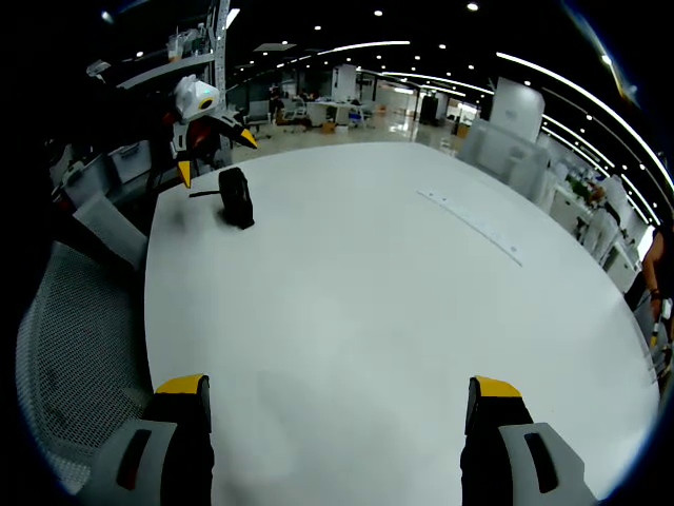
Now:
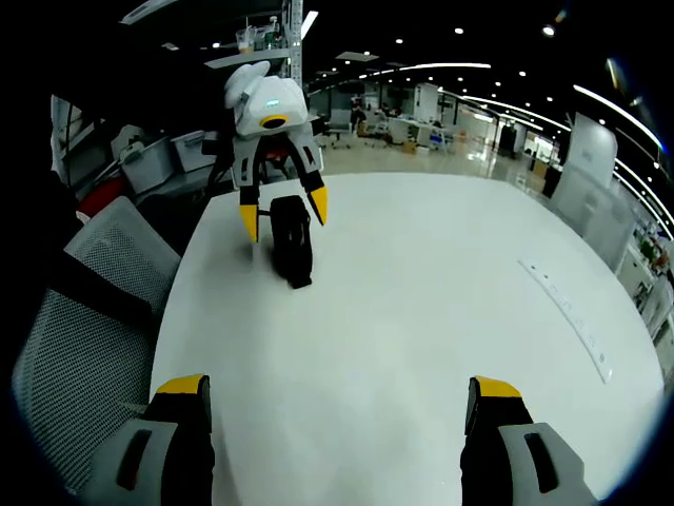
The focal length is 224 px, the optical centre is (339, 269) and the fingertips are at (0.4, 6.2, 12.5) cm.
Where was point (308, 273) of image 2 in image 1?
[251, 217]
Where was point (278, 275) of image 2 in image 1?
[228, 225]
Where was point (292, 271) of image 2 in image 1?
[239, 220]
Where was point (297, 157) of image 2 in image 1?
[228, 129]
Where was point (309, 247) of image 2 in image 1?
[249, 202]
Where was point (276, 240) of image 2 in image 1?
[224, 200]
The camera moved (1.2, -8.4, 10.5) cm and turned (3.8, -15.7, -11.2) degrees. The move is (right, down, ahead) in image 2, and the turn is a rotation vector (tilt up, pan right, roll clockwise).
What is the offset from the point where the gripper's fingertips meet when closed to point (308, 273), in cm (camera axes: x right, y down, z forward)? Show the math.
In image 1: (251, 217)
Lens distortion: too large to triangulate
Depth ≈ 27.3 cm
Right of the camera = (x − centre x) × depth / focal length = (308 − 339) × 27.3 / 224 = -3.8 cm
Down from the camera = (y − centre y) × depth / focal length = (273 − 269) × 27.3 / 224 = 0.5 cm
Offset = (right, down, depth) − fingertips = (-3.8, 0.5, 27.3) − (0.4, 6.2, 12.5) = (-4.2, -5.7, 14.8) cm
Would closing now pinch that exact spot? no
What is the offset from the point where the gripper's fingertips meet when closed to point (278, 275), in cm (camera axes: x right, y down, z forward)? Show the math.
In image 1: (228, 225)
Lens distortion: too large to triangulate
Depth ≈ 28.1 cm
Right of the camera ≈ -7.9 cm
Down from the camera ≈ 0.7 cm
Offset = (right, down, depth) − fingertips = (-7.9, 0.7, 28.1) − (0.4, 6.2, 12.5) = (-8.3, -5.5, 15.6) cm
Would closing now pinch that exact spot? no
